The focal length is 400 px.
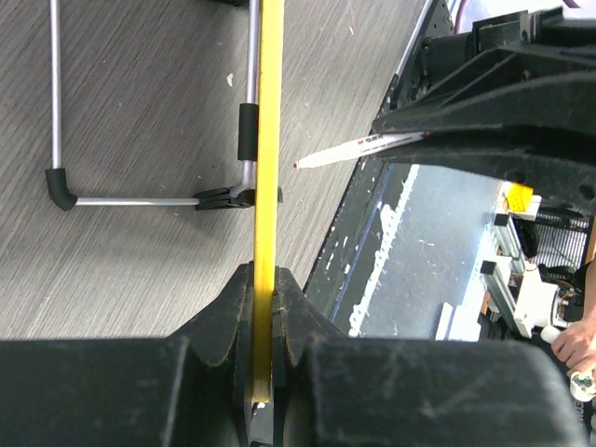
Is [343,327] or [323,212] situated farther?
[343,327]

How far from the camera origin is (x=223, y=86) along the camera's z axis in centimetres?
31.4

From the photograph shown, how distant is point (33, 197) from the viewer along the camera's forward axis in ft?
0.721

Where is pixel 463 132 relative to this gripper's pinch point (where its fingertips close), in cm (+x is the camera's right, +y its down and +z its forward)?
(10.4, -6.8, 7.8)

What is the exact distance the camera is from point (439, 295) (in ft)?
2.313

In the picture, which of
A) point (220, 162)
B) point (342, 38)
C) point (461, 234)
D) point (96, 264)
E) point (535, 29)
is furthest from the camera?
point (461, 234)

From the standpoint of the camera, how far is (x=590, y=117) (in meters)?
0.161

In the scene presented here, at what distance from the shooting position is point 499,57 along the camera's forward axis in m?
0.228

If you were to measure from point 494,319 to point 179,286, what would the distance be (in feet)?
3.016

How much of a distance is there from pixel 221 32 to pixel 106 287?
208 mm

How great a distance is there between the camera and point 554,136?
19.6 centimetres

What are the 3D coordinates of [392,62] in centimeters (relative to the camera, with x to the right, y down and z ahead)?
(11.6, -19.9, 50.7)

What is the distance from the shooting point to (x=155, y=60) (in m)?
0.268

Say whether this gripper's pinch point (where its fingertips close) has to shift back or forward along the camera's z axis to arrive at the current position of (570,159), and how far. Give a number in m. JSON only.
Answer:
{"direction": "forward", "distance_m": 0.031}

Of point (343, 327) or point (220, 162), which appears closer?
point (220, 162)

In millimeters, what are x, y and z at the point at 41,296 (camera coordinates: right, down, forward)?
(-154, 44, 228)

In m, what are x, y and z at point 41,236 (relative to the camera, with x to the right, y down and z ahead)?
(-0.151, 0.007, 0.225)

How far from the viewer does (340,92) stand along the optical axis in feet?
1.419

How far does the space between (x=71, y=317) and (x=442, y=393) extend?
266 mm

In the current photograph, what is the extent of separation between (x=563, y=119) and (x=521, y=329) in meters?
1.019

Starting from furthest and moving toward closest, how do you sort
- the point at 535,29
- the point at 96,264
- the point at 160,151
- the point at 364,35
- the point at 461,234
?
the point at 461,234 → the point at 364,35 → the point at 160,151 → the point at 96,264 → the point at 535,29

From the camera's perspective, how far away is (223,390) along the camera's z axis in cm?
4.8

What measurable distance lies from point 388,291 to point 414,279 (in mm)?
82

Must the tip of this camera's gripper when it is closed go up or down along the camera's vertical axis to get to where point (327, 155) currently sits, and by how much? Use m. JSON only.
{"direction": "up", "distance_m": 0.060}

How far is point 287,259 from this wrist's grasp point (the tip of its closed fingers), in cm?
24.9

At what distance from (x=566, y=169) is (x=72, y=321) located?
0.279 m

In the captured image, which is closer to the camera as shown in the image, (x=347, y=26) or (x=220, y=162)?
(x=220, y=162)
